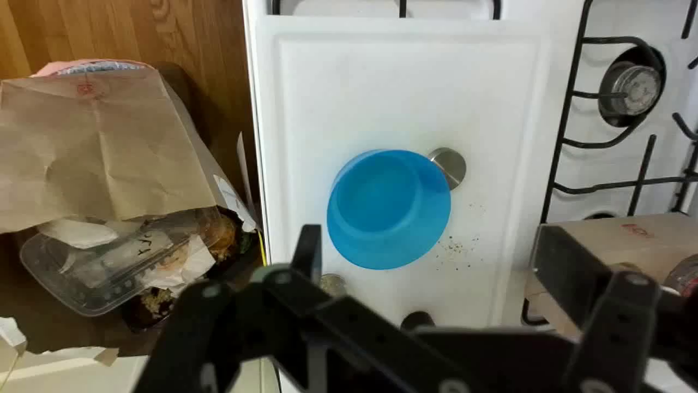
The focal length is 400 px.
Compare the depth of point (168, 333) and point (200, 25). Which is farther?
point (200, 25)
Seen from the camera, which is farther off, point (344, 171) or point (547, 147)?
point (547, 147)
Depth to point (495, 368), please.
85 mm
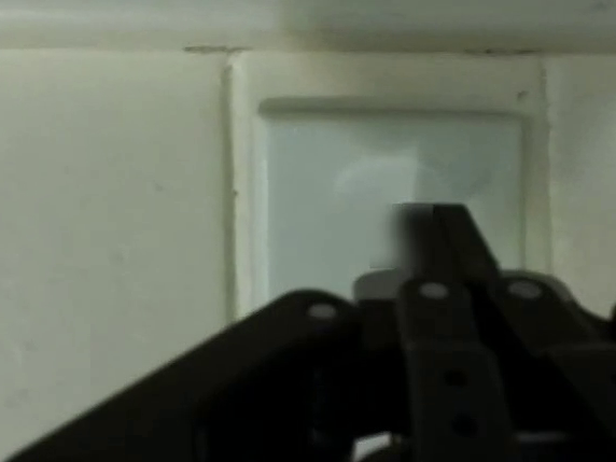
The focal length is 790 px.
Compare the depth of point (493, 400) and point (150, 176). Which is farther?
point (150, 176)
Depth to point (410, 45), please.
195 mm
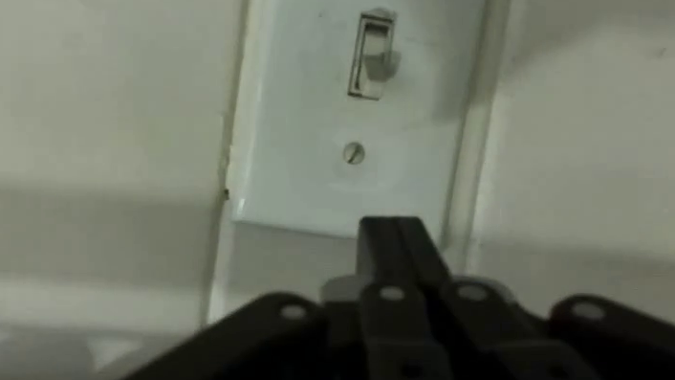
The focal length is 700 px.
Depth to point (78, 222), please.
209 mm
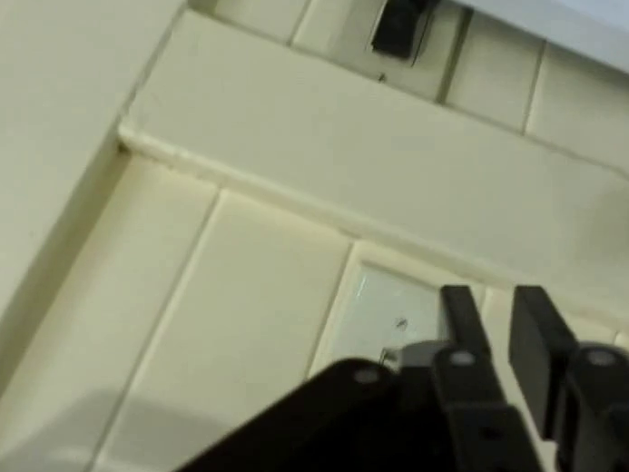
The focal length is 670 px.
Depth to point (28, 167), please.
364 mm
